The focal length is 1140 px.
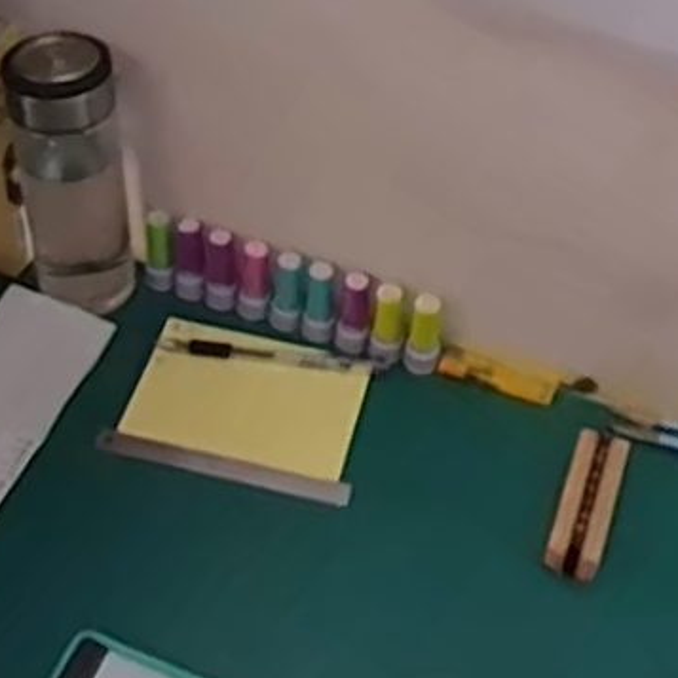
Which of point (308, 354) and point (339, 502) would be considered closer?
point (339, 502)

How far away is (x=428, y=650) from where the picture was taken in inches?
29.76

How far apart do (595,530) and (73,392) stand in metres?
0.343

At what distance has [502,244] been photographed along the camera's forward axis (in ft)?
2.393

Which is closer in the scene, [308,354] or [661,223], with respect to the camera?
[661,223]

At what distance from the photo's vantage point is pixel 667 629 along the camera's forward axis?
2.468 ft

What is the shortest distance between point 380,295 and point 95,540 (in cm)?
23.9

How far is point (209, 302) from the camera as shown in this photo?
2.683 feet

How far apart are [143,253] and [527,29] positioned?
1.100 feet

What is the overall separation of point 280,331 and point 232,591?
0.613 feet

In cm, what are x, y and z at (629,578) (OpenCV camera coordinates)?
(18.8, 15.4, 75.6)

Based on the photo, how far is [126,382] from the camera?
2.531 ft

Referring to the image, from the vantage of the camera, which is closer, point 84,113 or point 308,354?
point 84,113

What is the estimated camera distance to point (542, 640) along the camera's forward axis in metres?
0.759

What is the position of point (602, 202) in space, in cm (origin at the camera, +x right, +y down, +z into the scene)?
(16.1, -8.3, 69.6)

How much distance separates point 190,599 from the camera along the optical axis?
2.329 feet

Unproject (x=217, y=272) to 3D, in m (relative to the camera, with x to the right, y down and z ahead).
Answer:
(-0.087, -0.047, 0.812)

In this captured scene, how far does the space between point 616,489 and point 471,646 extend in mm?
147

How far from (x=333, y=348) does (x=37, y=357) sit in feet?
0.662

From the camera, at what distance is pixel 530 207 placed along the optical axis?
27.92 inches

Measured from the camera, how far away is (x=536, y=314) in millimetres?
753
